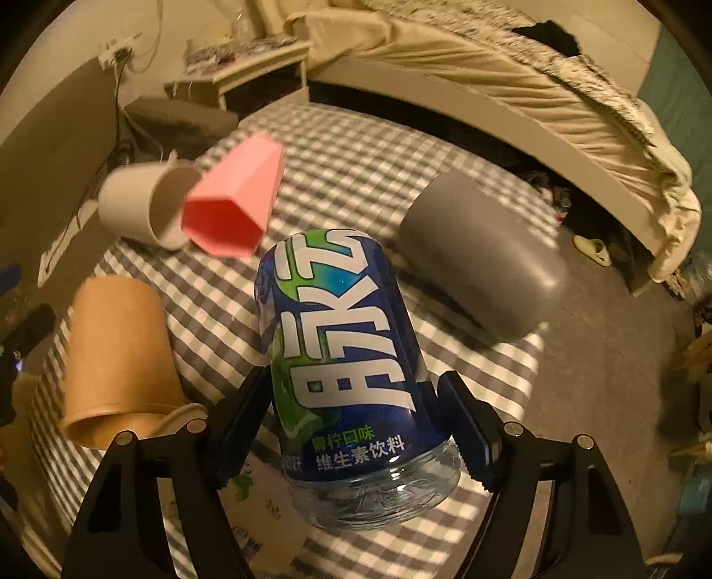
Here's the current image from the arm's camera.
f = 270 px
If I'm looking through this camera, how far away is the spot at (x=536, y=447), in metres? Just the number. 0.059
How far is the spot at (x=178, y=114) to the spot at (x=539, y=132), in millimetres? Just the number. 1096
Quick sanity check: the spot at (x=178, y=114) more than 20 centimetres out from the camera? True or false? true
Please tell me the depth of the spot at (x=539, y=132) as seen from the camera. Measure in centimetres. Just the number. 65.3
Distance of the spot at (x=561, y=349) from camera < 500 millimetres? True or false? false
